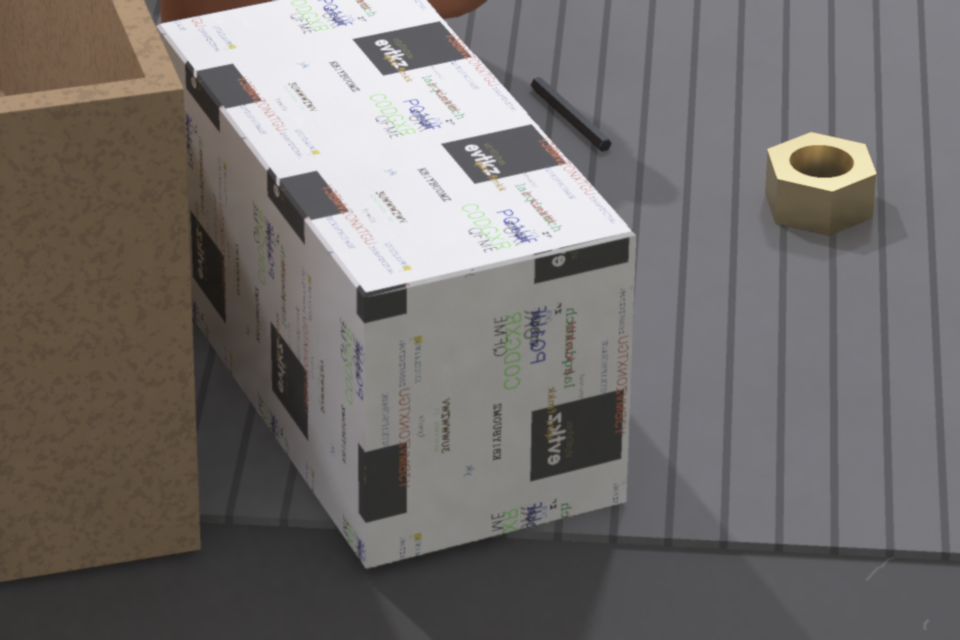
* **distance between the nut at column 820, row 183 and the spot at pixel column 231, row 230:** 0.165 m
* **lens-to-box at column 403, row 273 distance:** 0.841 m
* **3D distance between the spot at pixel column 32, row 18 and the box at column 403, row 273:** 0.175 m
